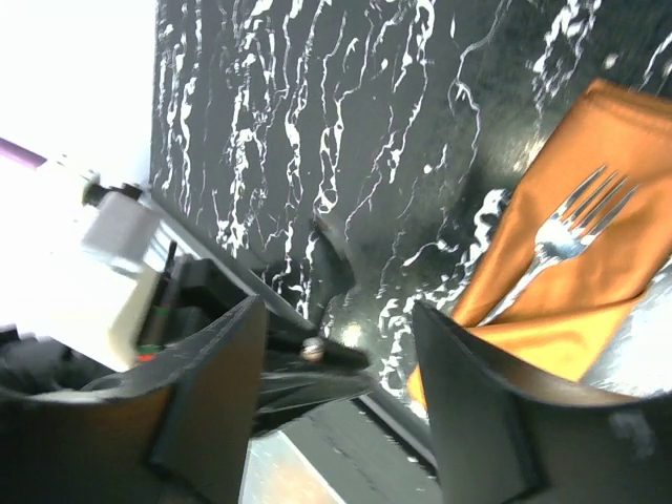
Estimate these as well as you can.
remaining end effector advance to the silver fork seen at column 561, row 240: 80 mm
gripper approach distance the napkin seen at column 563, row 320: 46 mm
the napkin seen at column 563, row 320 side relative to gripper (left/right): right
